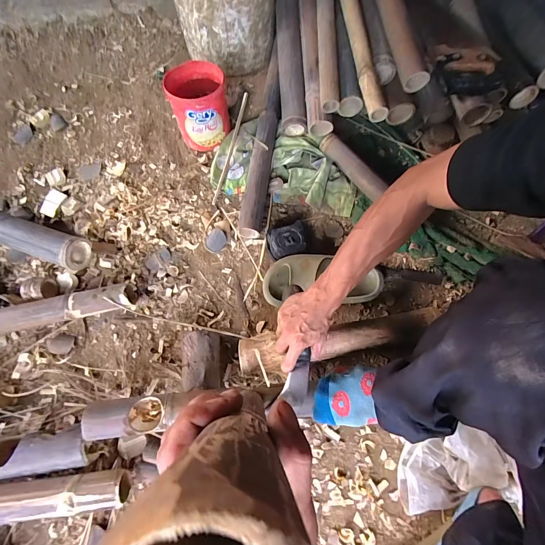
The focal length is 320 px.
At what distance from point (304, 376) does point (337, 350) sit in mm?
99

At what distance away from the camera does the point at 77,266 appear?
28.71 inches

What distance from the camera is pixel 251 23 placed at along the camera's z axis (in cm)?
79.5

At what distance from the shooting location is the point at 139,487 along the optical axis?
0.59 metres

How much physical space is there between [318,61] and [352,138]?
19.9 cm

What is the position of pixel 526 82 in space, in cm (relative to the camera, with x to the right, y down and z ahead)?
(60.0, -45.0, 72.9)

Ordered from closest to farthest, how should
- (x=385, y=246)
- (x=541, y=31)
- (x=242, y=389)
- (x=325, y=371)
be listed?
(x=385, y=246) < (x=242, y=389) < (x=325, y=371) < (x=541, y=31)

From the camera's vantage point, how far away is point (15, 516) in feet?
1.70

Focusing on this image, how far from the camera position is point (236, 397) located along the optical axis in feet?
0.71

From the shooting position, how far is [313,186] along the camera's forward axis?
74.5cm

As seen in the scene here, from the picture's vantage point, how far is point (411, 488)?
0.54 metres

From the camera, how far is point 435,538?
53.1 centimetres

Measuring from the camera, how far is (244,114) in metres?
0.95

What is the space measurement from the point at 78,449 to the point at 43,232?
463 millimetres

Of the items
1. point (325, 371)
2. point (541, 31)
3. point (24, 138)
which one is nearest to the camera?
point (325, 371)

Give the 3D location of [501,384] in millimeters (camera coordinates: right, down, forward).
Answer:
(136, 67, 187)

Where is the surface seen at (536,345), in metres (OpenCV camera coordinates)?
(0.144, 0.039, 0.171)

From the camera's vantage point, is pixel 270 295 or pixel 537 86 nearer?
pixel 270 295

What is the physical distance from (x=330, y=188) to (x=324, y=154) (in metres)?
0.09

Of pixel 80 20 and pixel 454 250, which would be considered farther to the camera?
pixel 80 20

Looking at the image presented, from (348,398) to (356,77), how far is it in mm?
678

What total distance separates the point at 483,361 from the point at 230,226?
0.62 m

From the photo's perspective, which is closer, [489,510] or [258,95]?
[489,510]
